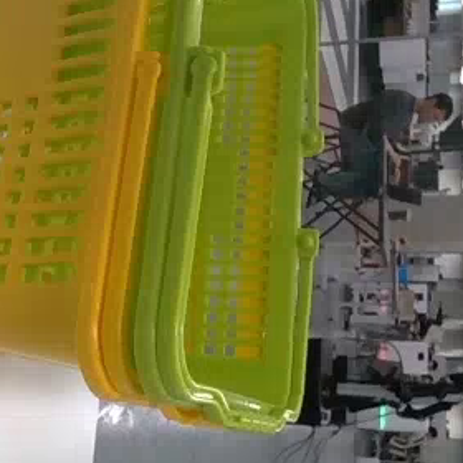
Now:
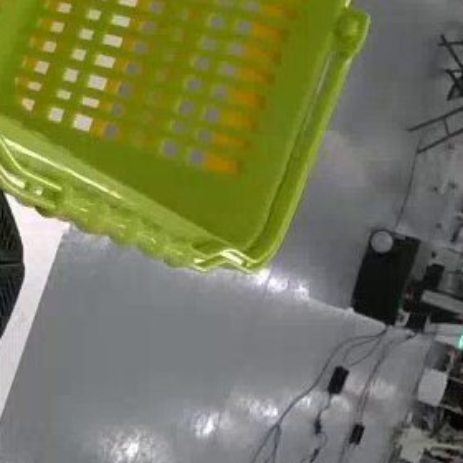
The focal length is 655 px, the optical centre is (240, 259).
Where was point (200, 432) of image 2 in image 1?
out of view
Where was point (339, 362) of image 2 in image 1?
out of view
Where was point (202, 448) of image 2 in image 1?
out of view
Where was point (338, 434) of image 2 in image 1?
out of view
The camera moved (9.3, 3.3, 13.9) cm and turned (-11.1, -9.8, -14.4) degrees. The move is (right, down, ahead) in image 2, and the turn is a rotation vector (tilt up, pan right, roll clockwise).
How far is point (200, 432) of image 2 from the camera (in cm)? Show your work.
Same point in image 1: out of view, so can't triangulate
Estimated depth ≈ 279.8 cm
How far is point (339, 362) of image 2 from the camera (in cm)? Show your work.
Same point in image 1: out of view, so can't triangulate
Estimated depth ≈ 465.0 cm
